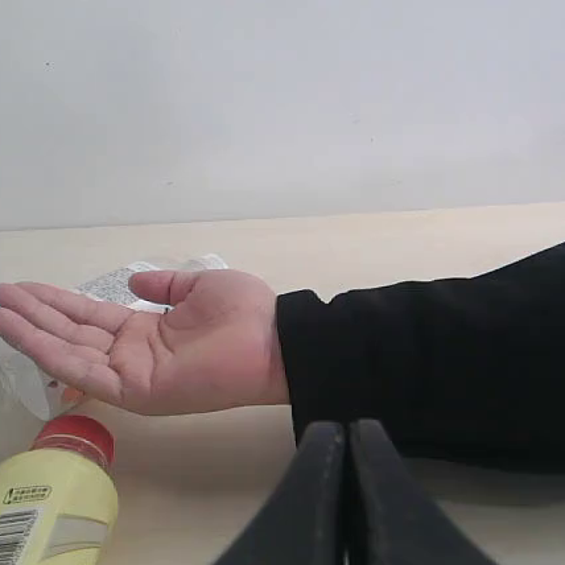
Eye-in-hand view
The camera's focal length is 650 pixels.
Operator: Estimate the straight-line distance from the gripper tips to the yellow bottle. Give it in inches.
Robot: About 8.5 inches
